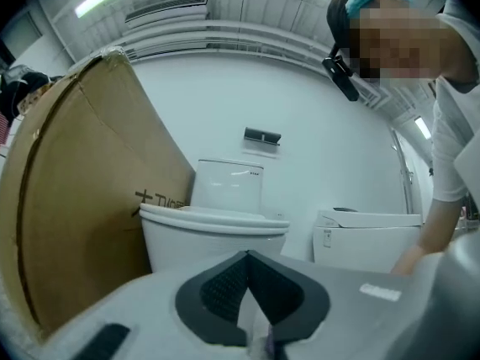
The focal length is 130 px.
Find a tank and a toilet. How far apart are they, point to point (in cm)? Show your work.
Tank: pixel (225, 184), depth ≈ 65.3 cm
Toilet: pixel (224, 219), depth ≈ 15.8 cm
Offset across the image ≈ 9.5 cm
Depth offset = 65.3 - 15.8 = 49.5 cm
Distance = √(offset across the image² + depth offset²) = √(9.5² + 49.5²) = 50.4 cm
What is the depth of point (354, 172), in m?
1.107
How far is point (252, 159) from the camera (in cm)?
99.0
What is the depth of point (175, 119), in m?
0.994
